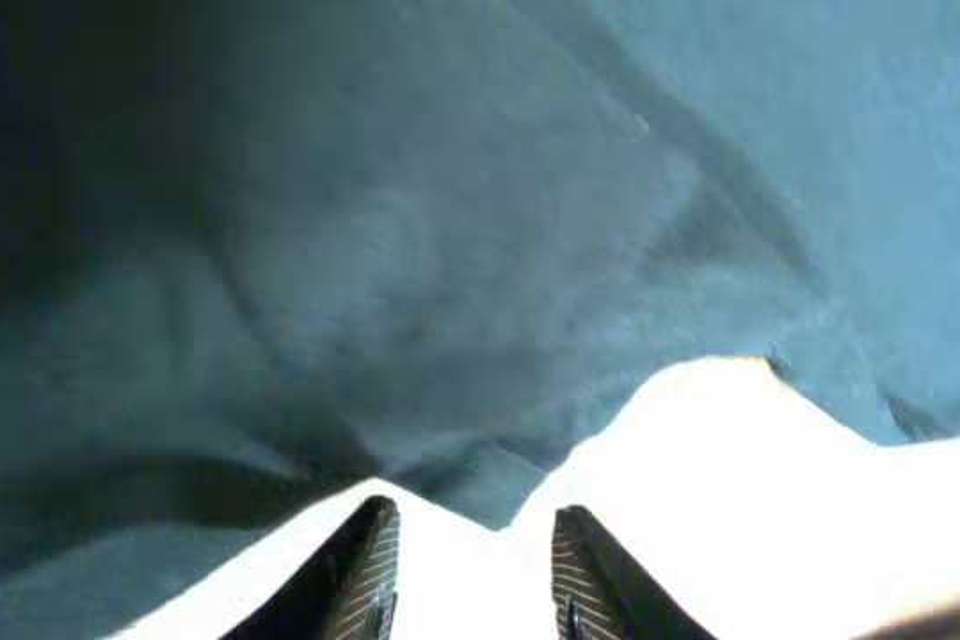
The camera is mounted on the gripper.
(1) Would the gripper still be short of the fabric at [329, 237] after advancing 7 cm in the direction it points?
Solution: no
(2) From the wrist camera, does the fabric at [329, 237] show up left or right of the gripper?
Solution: left
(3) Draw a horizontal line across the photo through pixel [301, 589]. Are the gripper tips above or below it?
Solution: above
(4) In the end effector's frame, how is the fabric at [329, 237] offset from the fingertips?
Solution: left 2.6 cm, then up 4.1 cm, then forward 2.8 cm
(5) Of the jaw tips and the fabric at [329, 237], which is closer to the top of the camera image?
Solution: the fabric at [329, 237]
